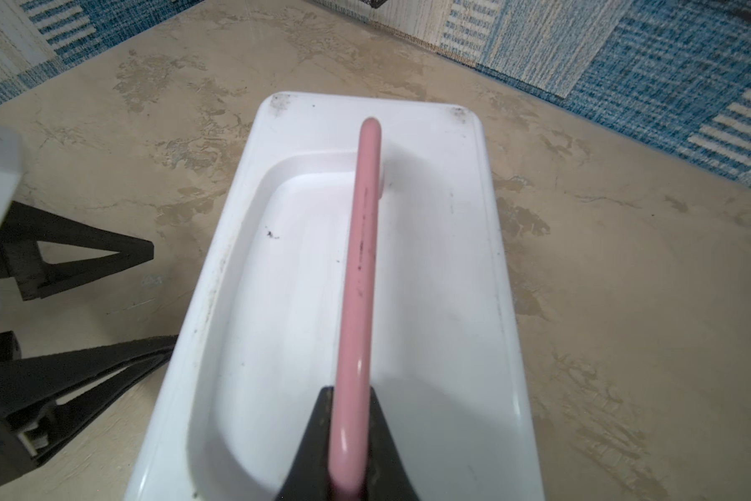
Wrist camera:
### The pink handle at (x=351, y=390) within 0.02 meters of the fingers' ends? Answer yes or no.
no

